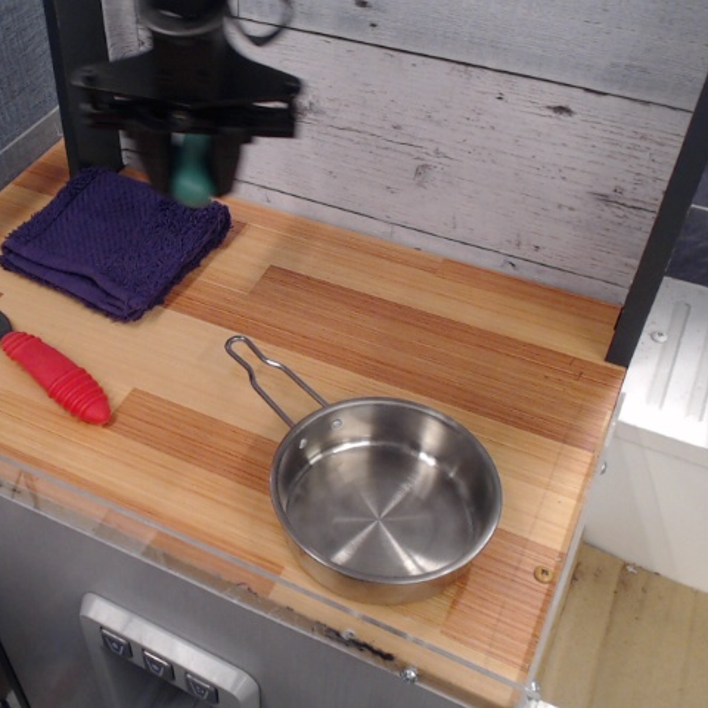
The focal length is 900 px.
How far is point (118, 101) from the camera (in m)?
0.426
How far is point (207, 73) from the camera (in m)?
0.389
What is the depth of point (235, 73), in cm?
41.1
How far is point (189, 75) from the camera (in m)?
0.391
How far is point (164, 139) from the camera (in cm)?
44.3
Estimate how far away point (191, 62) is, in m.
0.384
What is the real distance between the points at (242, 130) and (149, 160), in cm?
5.0
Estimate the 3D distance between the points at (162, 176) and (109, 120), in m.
0.038
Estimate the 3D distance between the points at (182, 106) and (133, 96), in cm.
2.3
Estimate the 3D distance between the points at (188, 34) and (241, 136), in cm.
6.6
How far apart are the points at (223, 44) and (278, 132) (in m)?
0.047
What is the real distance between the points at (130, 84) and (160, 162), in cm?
4.3
